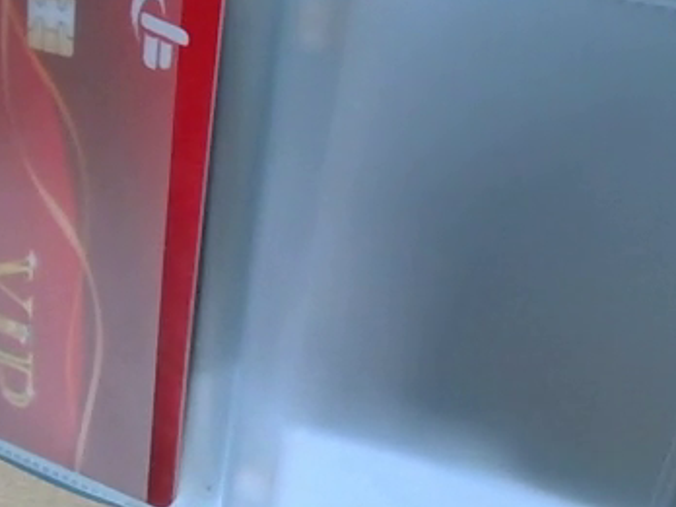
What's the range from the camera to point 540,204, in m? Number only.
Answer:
0.101
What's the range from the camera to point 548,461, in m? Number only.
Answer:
0.110
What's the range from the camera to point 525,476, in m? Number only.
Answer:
0.112
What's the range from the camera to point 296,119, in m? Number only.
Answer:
0.111
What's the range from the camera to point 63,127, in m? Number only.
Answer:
0.115
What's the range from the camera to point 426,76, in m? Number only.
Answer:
0.103
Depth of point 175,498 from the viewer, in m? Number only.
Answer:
0.131
